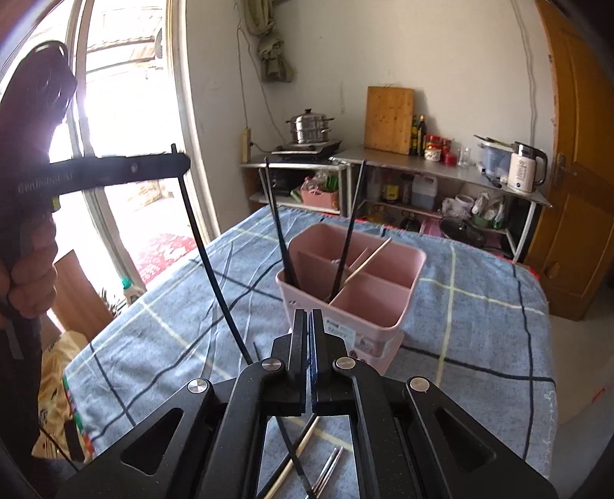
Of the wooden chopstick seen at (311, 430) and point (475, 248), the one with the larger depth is point (475, 248).
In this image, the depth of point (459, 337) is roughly 27.8 centimetres.
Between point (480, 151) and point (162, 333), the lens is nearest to point (162, 333).
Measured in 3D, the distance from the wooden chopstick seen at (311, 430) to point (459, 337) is 24.2 centimetres.
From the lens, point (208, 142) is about 120.0 centimetres away.
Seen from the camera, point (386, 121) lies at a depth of 123.1 centimetres.
